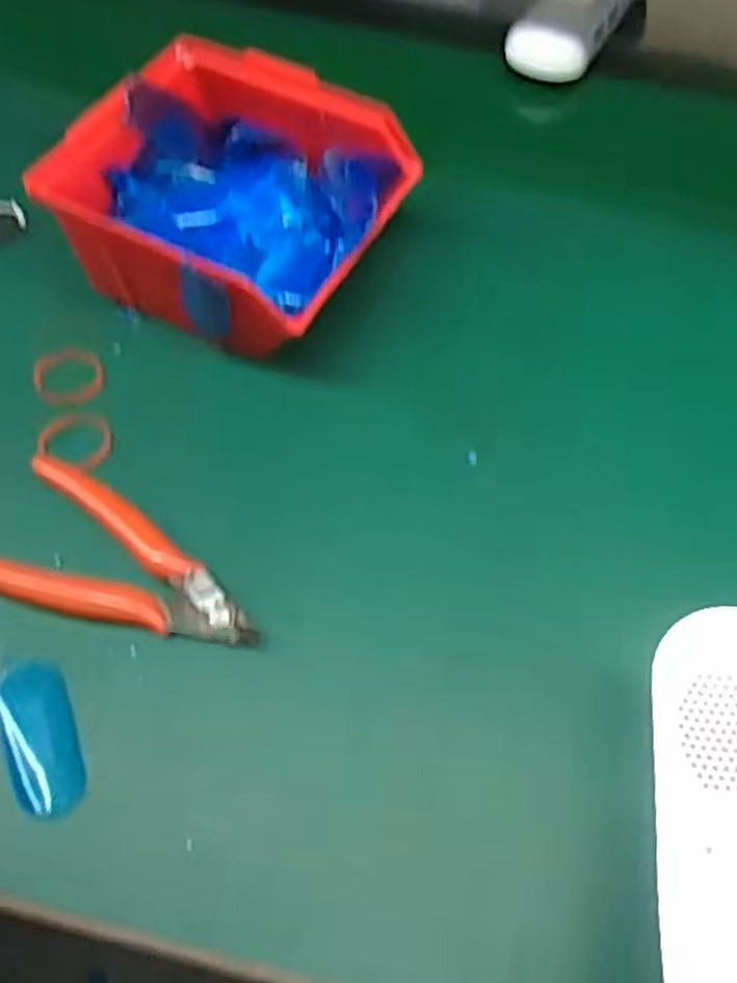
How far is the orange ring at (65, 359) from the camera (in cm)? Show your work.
Edge pixels: (31, 376), (105, 377)
Physical span ≈ 3.4 cm
Span in pixels = sqrt((105 - 31)^2 + (377 - 376)^2) = 74 px
Focal length ≈ 830 px
Depth = focal length * physical span / span in pixels = 830 * 3.4 / 74 = 38.1 cm
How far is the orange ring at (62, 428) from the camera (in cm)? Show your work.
Edge pixels: (36, 441), (113, 441)
Physical span ≈ 3.3 cm
Span in pixels = 113 - 36 = 77 px
Depth = focal length * physical span / span in pixels = 830 * 3.3 / 77 = 35.6 cm
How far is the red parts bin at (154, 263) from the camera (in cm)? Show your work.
Edge pixels: (307, 67), (125, 304)
Physical span ≈ 14.5 cm
Span in pixels = sqrt((307 - 125)^2 + (304 - 67)^2) = 299 px
Depth = focal length * physical span / span in pixels = 830 * 14.5 / 299 = 40.3 cm
